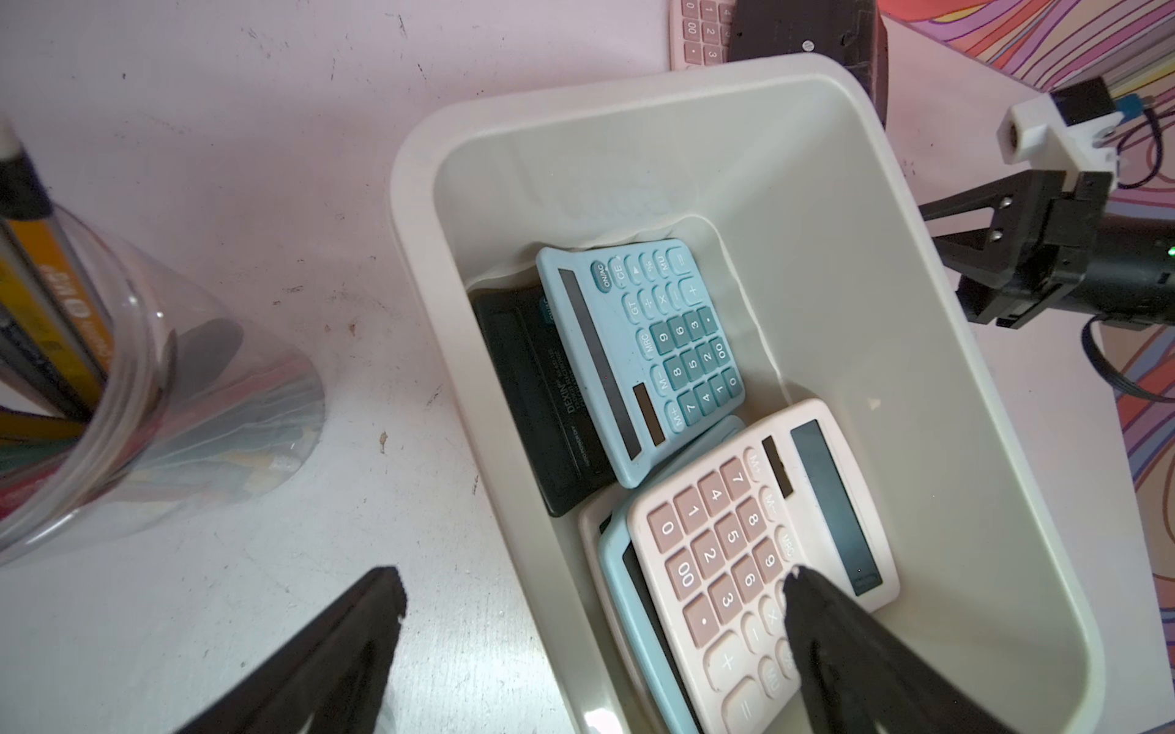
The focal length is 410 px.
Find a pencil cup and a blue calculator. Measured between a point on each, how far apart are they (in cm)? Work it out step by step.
Pencil cup: at (205, 424), depth ≈ 13.2 cm
Blue calculator: at (642, 334), depth ≈ 23.1 cm
Gap in the image plane ≈ 15.8 cm
Depth gap = 23.1 − 13.2 = 9.9 cm
Straight-line distance = √(gap in the image plane² + depth gap²) = √(15.8² + 9.9²) = 18.6 cm
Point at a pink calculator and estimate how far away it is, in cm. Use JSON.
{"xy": [707, 39], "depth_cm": 35.9}
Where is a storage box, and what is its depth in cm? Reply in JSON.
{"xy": [740, 159], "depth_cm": 22.2}
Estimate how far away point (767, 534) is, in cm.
22.2
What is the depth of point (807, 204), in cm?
22.6
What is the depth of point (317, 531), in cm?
21.3
